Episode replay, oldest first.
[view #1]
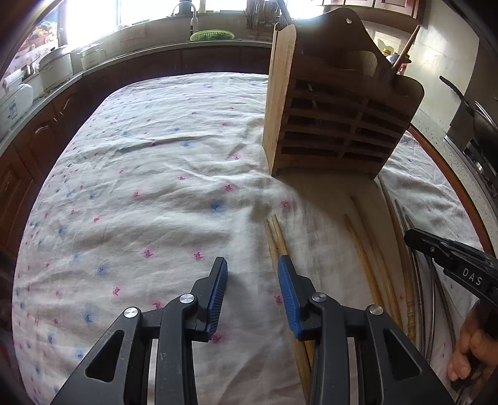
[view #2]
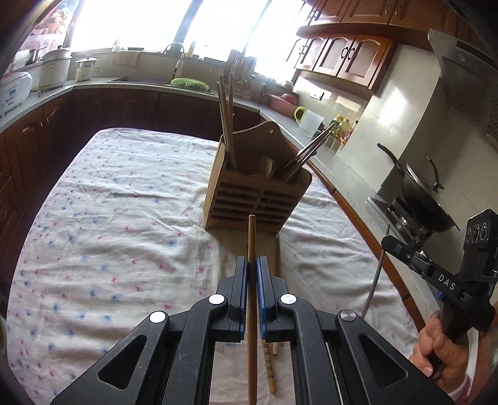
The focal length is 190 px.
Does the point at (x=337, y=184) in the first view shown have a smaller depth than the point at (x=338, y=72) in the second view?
yes
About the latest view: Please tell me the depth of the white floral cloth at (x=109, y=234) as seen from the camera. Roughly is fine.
0.23 meters
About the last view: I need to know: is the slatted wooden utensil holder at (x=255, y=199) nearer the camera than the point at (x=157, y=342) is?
no
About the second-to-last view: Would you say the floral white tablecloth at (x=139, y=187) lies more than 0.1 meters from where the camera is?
yes
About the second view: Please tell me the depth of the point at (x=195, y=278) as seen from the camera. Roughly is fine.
0.24 meters
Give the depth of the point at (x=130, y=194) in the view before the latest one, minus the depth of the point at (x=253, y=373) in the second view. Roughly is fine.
0.07 meters
